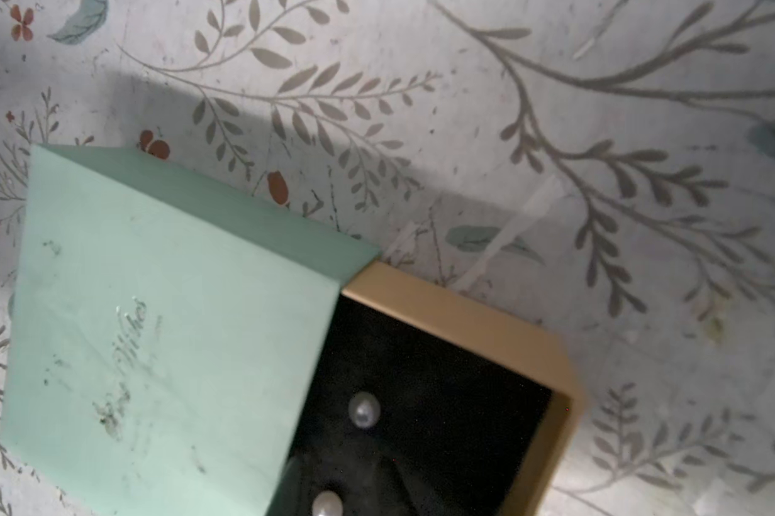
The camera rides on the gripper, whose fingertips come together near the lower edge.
1 centimetre forward along the gripper axis — would that still leave it short of the box seen at (180, 287)? Answer yes or no.
Answer: Yes.
What lateral offset separates the box seen at (180, 287) from the gripper's fingertips? Reply in plain English.
Answer: 4.0 centimetres left, approximately.
